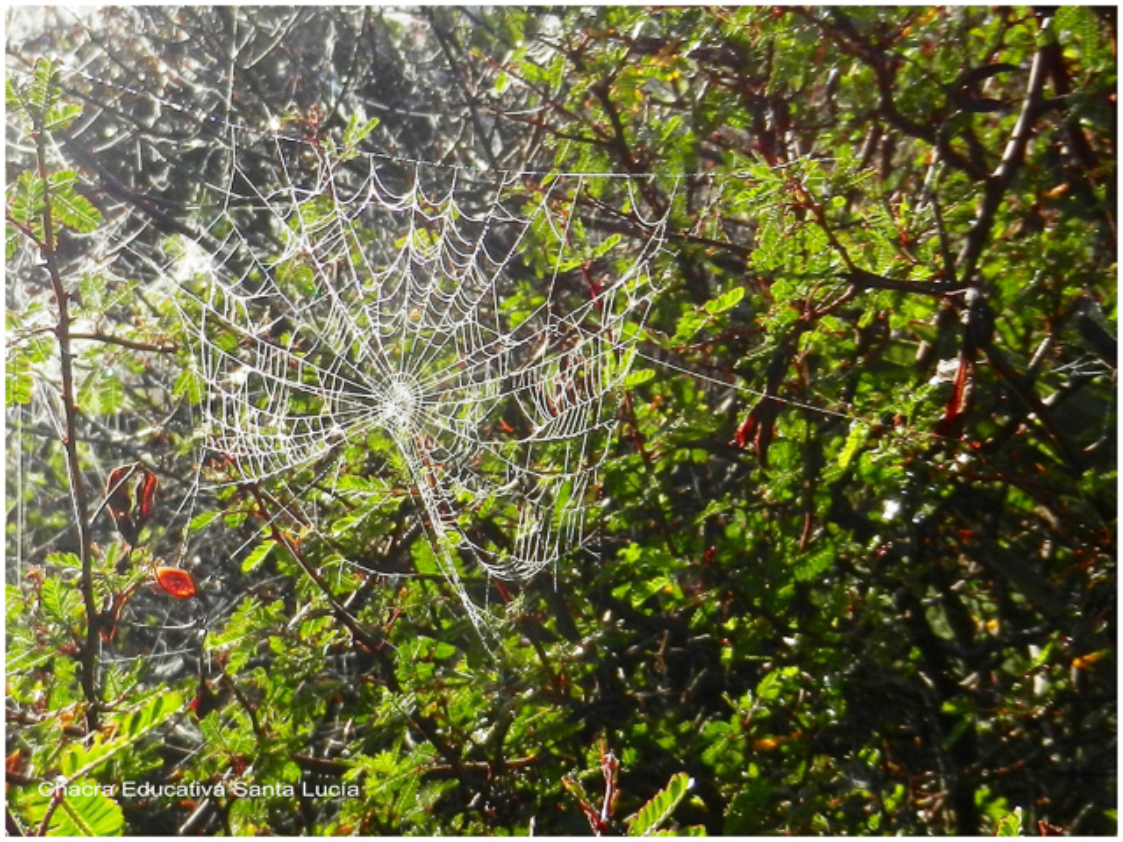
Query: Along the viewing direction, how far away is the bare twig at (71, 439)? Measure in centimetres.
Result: 68.4 centimetres
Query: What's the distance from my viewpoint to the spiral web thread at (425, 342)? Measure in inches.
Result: 30.0 inches
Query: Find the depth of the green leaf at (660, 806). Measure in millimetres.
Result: 581 millimetres
